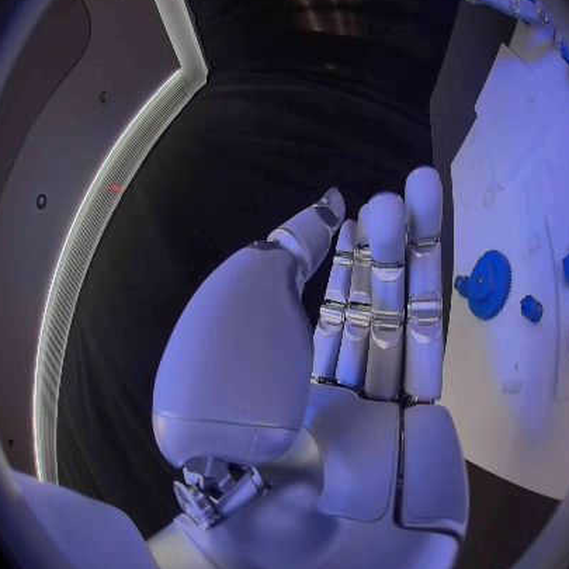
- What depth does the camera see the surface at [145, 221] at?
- Depth: 82 centimetres.
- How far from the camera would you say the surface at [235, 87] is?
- The camera is 92 centimetres from the surface at [235, 87].
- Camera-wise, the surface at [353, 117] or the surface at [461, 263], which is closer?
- The surface at [461, 263] is nearer.
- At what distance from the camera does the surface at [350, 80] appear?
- 69 centimetres.
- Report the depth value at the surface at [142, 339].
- I'd say 65 centimetres.
